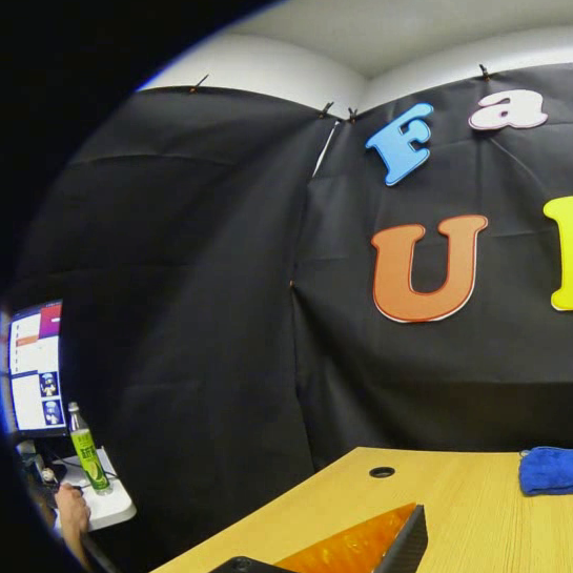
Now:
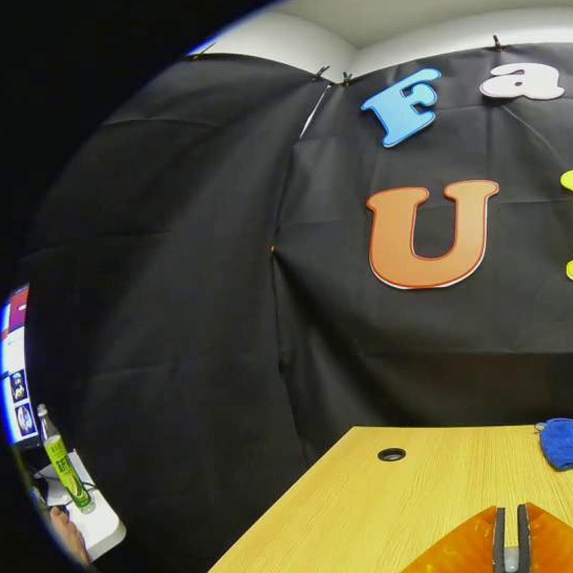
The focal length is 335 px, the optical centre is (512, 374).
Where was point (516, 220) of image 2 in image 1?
[504, 252]
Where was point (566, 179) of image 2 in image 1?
[549, 209]
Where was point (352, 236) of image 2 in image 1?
[359, 272]
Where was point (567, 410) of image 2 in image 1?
[558, 439]
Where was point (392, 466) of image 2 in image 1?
[378, 482]
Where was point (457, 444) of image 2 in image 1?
[444, 466]
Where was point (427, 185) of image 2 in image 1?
[423, 222]
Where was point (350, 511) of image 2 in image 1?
[328, 516]
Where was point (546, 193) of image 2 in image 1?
[531, 224]
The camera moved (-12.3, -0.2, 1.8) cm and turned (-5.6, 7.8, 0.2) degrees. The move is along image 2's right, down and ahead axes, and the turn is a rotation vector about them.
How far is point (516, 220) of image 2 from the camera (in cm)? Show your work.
In image 1: (504, 252)
Lens distortion: too large to triangulate
Estimated depth ≈ 65.0 cm
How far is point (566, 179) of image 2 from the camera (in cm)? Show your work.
In image 1: (549, 209)
Lens distortion: too large to triangulate
Estimated depth ≈ 61.7 cm
